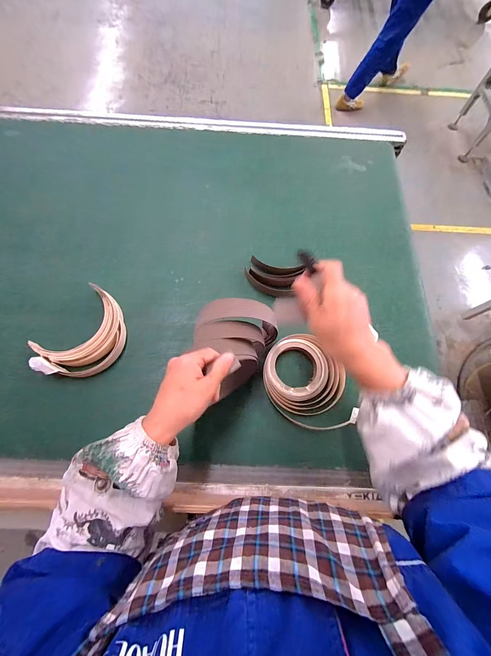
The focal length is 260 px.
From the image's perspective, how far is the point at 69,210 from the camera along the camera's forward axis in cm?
60.0

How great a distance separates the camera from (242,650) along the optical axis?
0.168 meters

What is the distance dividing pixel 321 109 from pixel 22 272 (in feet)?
8.697

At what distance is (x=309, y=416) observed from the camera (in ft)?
1.490

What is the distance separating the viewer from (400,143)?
0.705 meters

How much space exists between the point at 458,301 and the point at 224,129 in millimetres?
1783

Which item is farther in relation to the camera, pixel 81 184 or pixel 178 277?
pixel 81 184

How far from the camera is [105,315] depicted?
49.6 centimetres

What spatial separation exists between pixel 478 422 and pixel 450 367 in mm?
335

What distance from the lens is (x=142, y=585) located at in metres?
0.224

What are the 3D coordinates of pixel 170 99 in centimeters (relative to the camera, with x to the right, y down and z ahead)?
(-60.1, -183.5, 212.1)

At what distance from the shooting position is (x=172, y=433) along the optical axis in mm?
290

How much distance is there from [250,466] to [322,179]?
673 mm

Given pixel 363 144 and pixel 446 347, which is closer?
pixel 363 144

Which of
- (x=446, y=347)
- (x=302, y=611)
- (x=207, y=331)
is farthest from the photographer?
(x=446, y=347)

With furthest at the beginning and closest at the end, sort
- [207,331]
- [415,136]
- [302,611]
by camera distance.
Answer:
[415,136] > [207,331] > [302,611]

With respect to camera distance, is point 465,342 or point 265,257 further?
point 465,342

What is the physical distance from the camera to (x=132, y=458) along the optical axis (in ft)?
0.880

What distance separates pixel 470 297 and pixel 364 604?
82.57 inches

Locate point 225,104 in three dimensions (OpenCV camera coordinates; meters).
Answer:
(-0.161, -1.836, 2.167)

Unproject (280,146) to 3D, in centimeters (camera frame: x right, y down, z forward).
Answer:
(9.1, -47.2, 68.5)

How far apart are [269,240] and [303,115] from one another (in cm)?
230.7

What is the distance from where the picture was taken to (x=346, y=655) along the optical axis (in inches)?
6.43
